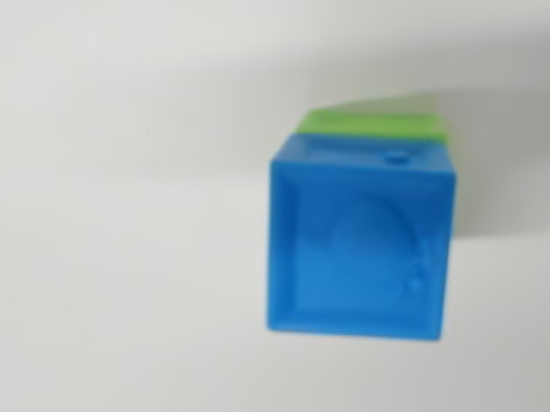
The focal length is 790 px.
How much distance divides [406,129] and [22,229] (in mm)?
175

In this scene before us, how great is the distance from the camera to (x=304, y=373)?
1.179 feet

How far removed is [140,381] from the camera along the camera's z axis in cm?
37.0

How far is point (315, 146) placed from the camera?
25.4cm

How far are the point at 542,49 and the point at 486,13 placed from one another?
0.089 feet

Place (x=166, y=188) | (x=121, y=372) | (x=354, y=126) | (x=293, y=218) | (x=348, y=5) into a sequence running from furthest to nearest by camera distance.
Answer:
(x=121, y=372) > (x=166, y=188) > (x=348, y=5) > (x=354, y=126) > (x=293, y=218)

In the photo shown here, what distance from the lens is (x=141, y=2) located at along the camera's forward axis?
1.089 feet

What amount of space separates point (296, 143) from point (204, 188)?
0.095 m

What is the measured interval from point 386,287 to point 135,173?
149mm

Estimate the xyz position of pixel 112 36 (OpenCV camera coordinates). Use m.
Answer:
(-0.064, -0.067, 0.336)

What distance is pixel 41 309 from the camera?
1.207ft

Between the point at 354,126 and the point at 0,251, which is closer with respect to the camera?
the point at 354,126

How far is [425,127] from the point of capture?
11.81 inches

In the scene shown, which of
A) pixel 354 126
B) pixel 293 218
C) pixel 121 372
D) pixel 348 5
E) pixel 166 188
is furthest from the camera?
pixel 121 372

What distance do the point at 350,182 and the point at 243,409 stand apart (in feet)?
0.571

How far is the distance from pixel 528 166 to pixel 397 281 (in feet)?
0.394

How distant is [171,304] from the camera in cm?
36.0

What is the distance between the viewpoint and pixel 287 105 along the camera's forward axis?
333mm

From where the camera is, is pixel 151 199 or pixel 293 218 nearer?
pixel 293 218

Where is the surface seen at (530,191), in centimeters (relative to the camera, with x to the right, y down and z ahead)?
(10.8, -0.6, 32.8)

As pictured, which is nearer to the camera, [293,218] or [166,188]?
[293,218]

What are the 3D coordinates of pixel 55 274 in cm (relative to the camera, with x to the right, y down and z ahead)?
(-9.6, 3.1, 36.3)

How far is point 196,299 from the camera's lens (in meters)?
0.358
